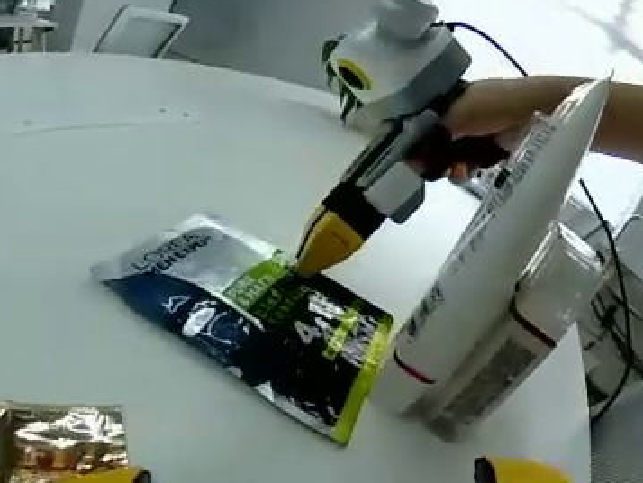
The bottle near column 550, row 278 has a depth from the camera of 5.6in.
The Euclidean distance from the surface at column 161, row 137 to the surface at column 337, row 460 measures 14.5in.
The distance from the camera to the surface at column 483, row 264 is 5.5in.
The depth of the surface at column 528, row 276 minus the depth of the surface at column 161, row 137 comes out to -9.2in.
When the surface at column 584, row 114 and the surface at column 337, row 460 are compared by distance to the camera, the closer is the surface at column 584, row 114.
